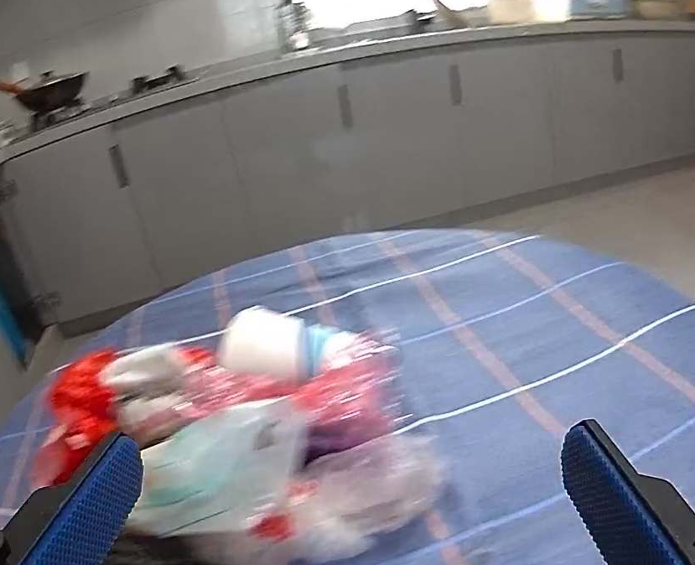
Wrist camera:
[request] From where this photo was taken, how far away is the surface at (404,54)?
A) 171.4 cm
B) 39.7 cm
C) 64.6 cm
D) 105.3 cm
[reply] A
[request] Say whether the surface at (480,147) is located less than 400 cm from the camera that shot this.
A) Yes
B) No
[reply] A
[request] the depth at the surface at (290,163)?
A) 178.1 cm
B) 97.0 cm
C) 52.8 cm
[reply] A
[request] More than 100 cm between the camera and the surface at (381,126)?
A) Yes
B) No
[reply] A
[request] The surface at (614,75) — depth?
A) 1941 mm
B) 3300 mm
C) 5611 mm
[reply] A
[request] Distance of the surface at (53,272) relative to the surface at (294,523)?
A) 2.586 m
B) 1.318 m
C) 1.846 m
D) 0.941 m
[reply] C
